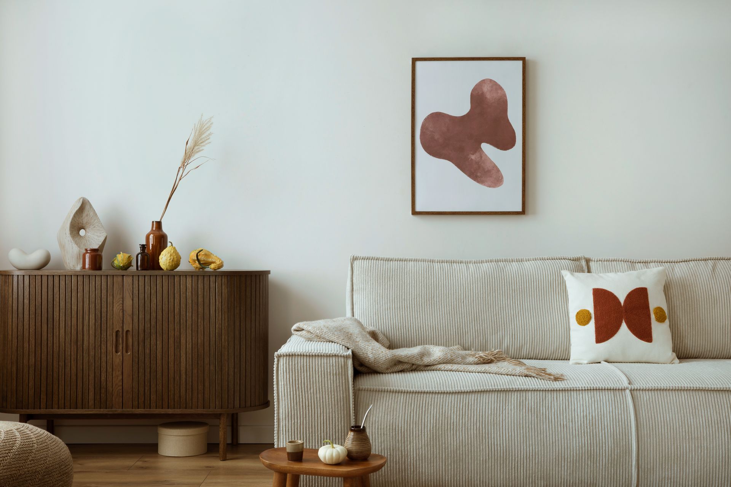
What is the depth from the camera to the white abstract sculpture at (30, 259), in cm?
255.5
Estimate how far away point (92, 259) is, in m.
2.523
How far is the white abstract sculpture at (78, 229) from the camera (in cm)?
260.0
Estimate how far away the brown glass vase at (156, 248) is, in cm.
255.7
